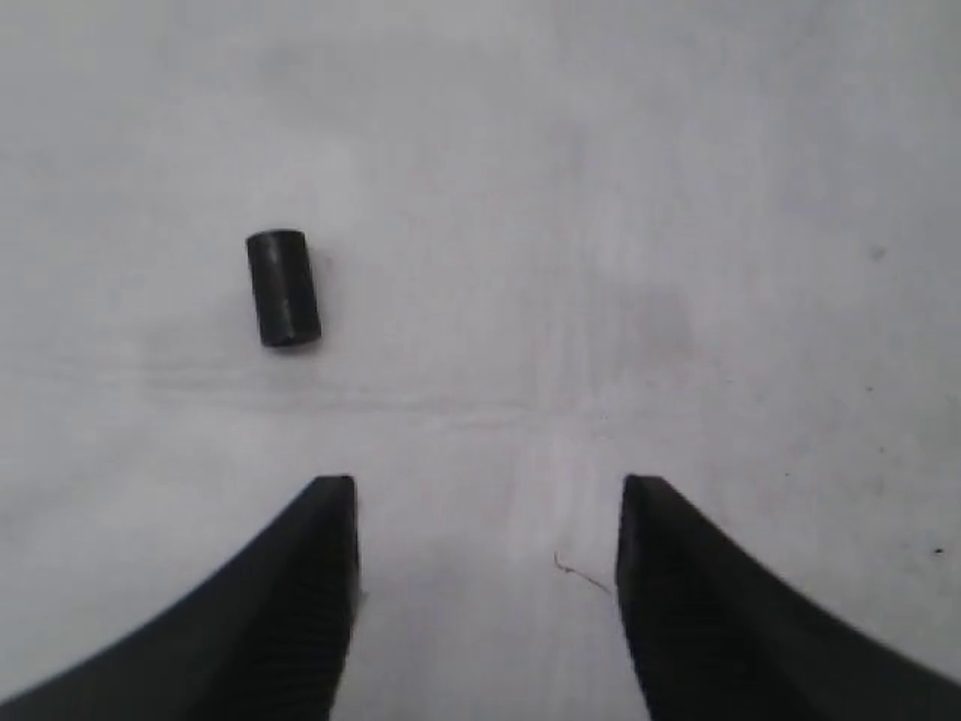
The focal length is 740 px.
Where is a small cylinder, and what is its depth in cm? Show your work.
Position in the image: (283, 287)
Edge pixels: (274, 230), (292, 346)
Size in the image = sqrt((292 - 274)^2 + (346 - 230)^2) = 117 px
Actual size: about 3.6 cm
Distance from the camera = focal length * actual size / size in the image = 740 * 3.6 / 117 = 22.8 cm
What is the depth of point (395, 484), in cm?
24.0
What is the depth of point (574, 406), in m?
0.26
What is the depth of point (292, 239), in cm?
23.1
